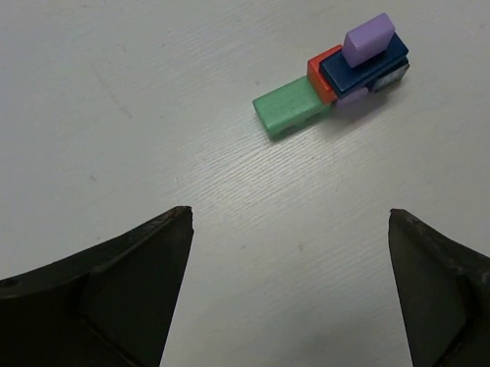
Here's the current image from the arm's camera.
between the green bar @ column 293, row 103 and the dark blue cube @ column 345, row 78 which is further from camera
green bar

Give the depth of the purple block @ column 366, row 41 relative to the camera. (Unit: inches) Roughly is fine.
10

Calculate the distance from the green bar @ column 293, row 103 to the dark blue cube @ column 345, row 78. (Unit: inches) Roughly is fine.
2

